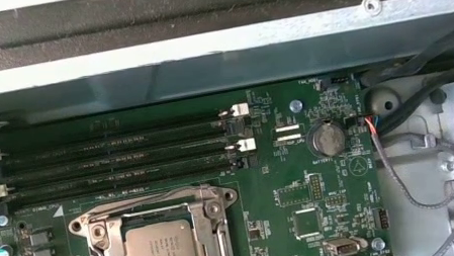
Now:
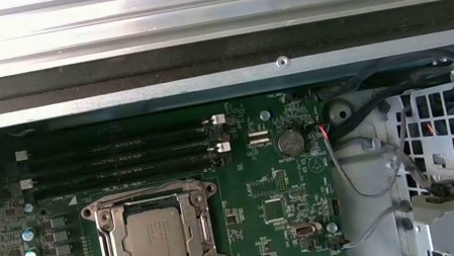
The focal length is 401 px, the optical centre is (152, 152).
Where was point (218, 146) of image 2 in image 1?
[240, 143]
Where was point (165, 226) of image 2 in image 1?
[173, 243]
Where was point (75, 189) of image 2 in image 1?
[61, 197]
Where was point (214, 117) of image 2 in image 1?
[235, 108]
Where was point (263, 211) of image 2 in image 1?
[294, 225]
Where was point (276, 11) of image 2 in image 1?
out of view
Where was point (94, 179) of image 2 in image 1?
[85, 185]
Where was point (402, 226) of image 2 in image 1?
out of view
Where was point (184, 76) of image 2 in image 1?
[215, 27]
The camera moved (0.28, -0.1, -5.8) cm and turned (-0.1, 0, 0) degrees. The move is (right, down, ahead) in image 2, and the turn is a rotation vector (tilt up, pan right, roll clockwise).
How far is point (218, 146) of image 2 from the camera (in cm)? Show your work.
In image 1: (240, 143)
Lens distortion: small
Without the rotation = (240, 143) rotated by (0.1, 0, 0) degrees = (240, 142)
Shift in x = 240 - 218 = 22 px
Pixels from centre = 240 - 152 = 88 px
Depth = (focal length * move right - pixels from centre * move ahead) / shift = (401 * 0.28 - 88 * (-5.8)) / 22 = (112.28 - (-510.4)) / 22 = 622.68 / 22 = 28.3 cm
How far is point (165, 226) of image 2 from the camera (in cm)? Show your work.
In image 1: (173, 243)
Lens distortion: small
Without the rotation = (173, 243) rotated by (0.1, 0, 0) degrees = (173, 242)
Shift in y = 242 - 226 = 16 px
Pixels from centre = 242 - 152 = 90 px
Depth = (focal length * move down - pixels from centre * move ahead) / shift = (401 * (-0.1) - 90 * (-5.8)) / 16 = (-40.1 - (-522)) / 16 = 481.9 / 16 = 30.1 cm
